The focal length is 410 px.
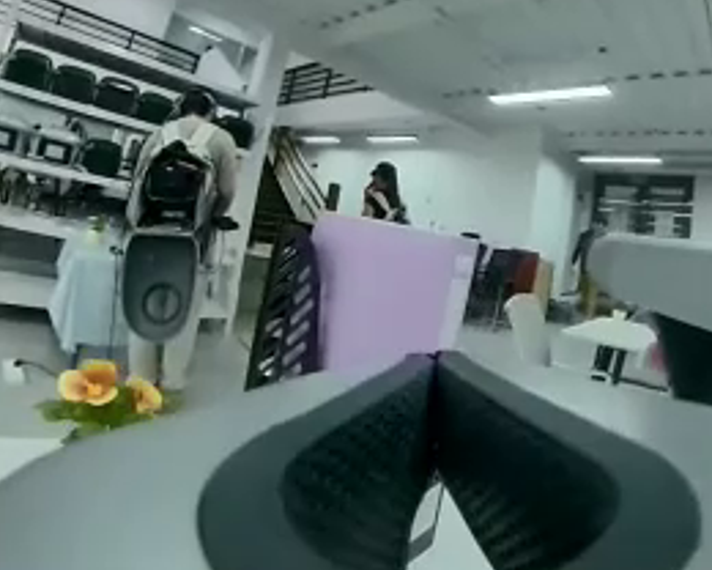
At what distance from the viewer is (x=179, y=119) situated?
1.845 m

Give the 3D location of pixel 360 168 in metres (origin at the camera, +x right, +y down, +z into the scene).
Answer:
(0.034, -1.772, 6.206)

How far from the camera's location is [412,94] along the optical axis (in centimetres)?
442.0

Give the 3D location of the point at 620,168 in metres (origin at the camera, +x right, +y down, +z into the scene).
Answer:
(3.613, -1.436, 4.767)

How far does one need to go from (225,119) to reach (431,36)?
1.984m

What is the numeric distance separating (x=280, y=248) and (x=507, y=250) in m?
5.030

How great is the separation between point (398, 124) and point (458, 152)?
939 mm

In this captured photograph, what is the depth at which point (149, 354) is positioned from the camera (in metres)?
1.995

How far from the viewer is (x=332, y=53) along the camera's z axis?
12.209 ft

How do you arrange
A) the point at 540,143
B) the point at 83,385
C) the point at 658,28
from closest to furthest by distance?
the point at 83,385, the point at 658,28, the point at 540,143

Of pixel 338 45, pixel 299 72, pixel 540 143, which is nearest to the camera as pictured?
pixel 338 45

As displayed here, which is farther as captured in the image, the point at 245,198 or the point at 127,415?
the point at 245,198

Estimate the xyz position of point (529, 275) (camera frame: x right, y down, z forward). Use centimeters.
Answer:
(223.8, -5.0, 513.6)

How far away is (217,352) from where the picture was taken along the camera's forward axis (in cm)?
295.5

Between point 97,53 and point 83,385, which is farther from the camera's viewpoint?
point 97,53

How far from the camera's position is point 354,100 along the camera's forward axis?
5.217 m

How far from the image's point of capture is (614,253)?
0.137 metres

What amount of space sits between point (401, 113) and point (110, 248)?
3.822 meters

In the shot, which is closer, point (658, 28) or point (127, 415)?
point (127, 415)

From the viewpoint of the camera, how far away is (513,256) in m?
5.072

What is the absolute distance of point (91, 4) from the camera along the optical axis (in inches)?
226.25

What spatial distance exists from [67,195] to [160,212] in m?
2.520

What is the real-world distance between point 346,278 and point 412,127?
521.7 centimetres
